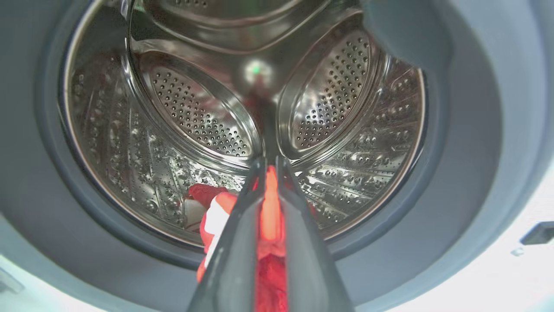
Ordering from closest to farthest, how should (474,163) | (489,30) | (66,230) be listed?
(489,30) < (474,163) < (66,230)

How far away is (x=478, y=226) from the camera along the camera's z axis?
0.420ft

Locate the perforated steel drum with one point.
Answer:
[195, 108]

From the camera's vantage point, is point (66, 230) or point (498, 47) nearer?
point (498, 47)

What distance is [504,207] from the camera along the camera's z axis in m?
0.113

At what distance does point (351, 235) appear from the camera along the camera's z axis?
10.09 inches

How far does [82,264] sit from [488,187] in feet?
0.952

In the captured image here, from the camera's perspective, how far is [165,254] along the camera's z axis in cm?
24.1

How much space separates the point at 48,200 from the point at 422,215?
0.973 feet

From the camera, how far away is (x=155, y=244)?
0.790 feet

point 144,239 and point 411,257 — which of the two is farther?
point 144,239

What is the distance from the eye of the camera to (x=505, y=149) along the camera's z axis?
9.7 centimetres

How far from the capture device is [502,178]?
0.106 m

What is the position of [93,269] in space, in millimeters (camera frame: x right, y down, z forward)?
(-153, 102, 168)

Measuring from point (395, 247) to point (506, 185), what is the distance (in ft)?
0.405

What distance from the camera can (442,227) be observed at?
160 mm

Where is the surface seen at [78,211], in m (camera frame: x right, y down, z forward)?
(-0.169, 0.054, 0.173)

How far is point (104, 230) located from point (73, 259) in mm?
42
